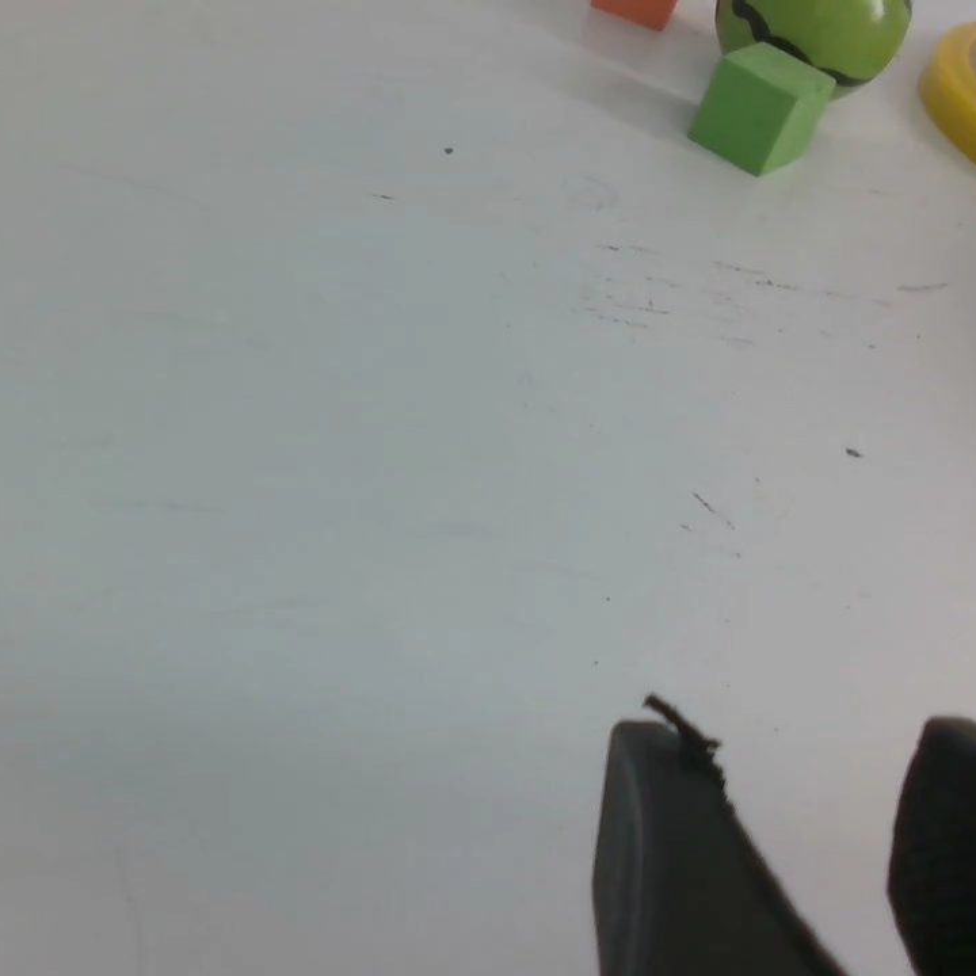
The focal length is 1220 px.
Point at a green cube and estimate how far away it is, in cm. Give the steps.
Pixel: (767, 96)
Edges: (734, 162), (788, 55)
Apparent size = √((788 - 734)² + (162 - 55)²) = 120 px
Actual size ≈ 4.4 cm
Depth = focal length · actual size / apparent size = 1220 · 4.4 / 120 = 44.7 cm
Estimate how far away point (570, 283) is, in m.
0.389
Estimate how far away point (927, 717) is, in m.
0.284
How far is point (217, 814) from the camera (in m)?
0.228
